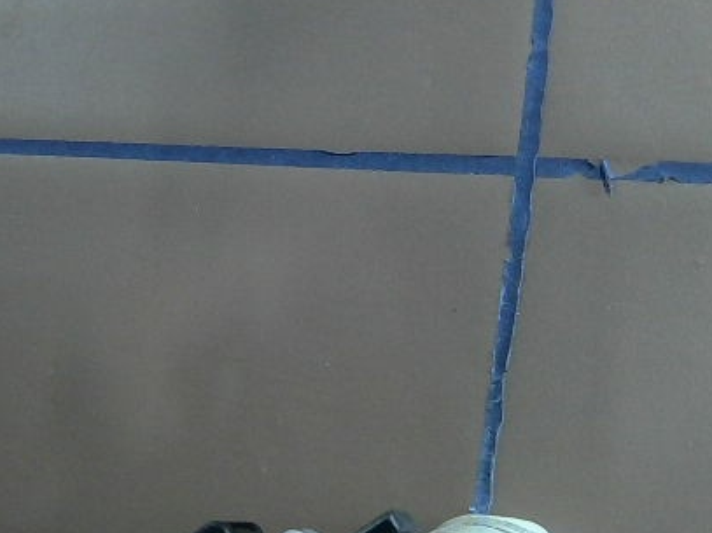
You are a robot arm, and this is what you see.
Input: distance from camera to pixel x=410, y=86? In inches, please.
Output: It's about 17.1 in away.
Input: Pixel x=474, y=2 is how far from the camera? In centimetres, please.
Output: It's 43.2 cm away.
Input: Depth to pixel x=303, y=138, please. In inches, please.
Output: I'd estimate 17.6 in.
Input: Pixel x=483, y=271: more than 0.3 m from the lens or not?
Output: yes
